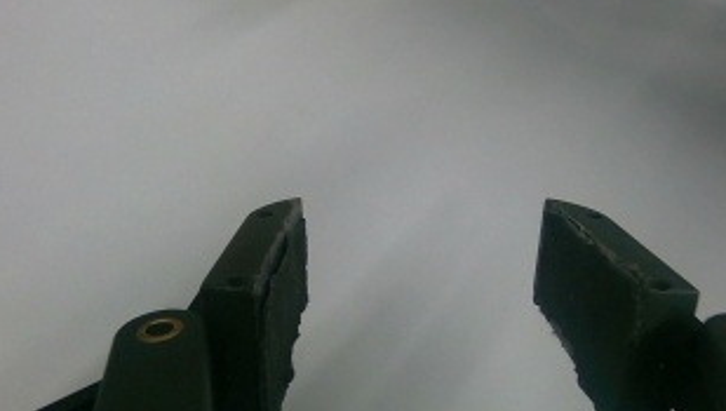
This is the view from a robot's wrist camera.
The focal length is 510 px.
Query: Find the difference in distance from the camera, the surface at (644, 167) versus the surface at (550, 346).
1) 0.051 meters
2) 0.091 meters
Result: 1) 0.051 meters
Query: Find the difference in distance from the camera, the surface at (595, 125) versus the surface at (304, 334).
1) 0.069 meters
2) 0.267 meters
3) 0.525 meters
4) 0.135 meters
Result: 1) 0.069 meters
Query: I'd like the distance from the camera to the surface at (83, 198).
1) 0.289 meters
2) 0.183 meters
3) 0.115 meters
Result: 2) 0.183 meters
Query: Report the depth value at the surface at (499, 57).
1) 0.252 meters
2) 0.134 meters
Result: 1) 0.252 meters
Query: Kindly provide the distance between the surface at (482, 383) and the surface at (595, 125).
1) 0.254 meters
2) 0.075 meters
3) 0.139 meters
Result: 3) 0.139 meters
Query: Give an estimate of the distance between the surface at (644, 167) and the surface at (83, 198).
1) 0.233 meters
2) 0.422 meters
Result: 1) 0.233 meters
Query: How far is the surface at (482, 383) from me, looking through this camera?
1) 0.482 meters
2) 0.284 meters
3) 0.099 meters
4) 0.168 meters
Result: 4) 0.168 meters
